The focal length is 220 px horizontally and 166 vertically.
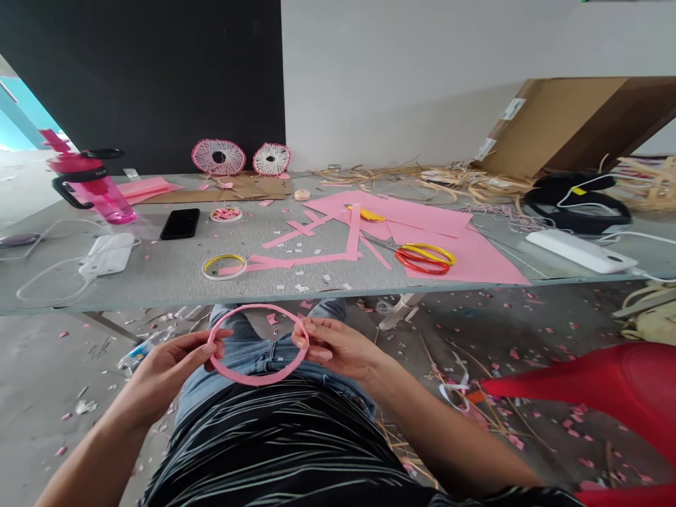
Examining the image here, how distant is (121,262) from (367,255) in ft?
1.666

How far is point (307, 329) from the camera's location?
0.288 m

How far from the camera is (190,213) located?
0.577m

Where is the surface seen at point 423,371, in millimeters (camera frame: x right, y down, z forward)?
(372, 706, 1103)

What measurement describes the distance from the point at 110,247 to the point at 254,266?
0.312m

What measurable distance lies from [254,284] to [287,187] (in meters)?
0.574

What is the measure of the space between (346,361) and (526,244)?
0.568 meters

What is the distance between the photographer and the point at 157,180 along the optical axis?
765 mm

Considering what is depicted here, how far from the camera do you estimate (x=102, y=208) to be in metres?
0.488

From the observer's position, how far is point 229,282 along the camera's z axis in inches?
15.19

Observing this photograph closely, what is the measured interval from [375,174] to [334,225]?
20.60 inches

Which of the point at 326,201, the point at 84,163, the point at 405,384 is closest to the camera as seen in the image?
the point at 405,384

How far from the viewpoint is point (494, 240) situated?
613mm

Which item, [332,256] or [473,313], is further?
[473,313]

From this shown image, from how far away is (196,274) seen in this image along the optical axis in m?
0.392

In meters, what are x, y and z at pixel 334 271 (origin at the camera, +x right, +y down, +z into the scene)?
(-0.009, 0.046, 0.443)

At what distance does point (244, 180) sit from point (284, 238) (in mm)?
502

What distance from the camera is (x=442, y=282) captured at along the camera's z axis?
0.458 meters

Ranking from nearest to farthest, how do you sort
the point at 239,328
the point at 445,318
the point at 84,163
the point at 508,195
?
1. the point at 84,163
2. the point at 239,328
3. the point at 508,195
4. the point at 445,318

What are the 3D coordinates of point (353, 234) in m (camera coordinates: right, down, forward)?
(0.034, -0.061, 0.560)

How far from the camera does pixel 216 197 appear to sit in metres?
0.677

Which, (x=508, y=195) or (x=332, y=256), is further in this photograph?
(x=508, y=195)

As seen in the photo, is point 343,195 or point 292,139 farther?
point 292,139
